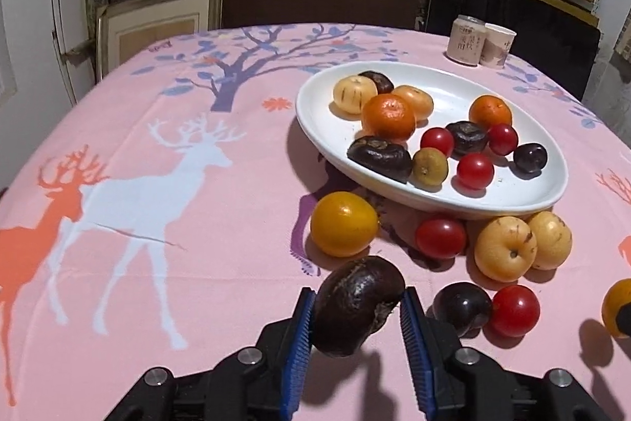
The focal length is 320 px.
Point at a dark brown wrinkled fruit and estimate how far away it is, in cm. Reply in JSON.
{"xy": [357, 305], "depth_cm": 9.6}
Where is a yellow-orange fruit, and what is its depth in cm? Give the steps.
Pixel: (344, 223)
Opposite edges: (316, 204), (368, 246)
Apparent size = √((368 − 316)² + (246 − 204)²) = 67 px
True size ≈ 3.8 cm
Depth = focal length × true size ÷ apparent size = 320 × 3.8 ÷ 67 = 18.1 cm
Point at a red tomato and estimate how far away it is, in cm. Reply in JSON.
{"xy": [514, 310], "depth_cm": 14.8}
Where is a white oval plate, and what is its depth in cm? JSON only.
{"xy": [311, 123], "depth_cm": 23.0}
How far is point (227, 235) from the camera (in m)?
0.19
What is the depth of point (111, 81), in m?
0.33
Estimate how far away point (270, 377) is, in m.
0.07
